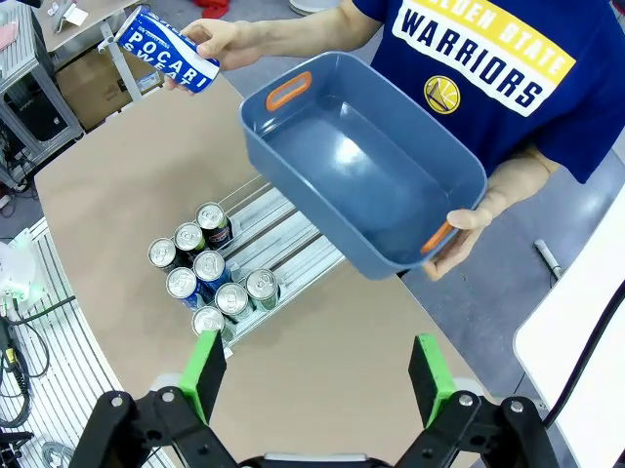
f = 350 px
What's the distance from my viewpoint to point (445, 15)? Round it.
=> 41 centimeters.
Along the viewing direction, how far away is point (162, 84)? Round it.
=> 185 centimeters.
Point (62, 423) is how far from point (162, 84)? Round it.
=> 188 centimeters.
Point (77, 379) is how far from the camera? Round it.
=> 70 centimeters.
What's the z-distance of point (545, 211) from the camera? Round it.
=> 185 centimeters.
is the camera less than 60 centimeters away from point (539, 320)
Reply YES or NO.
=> NO.
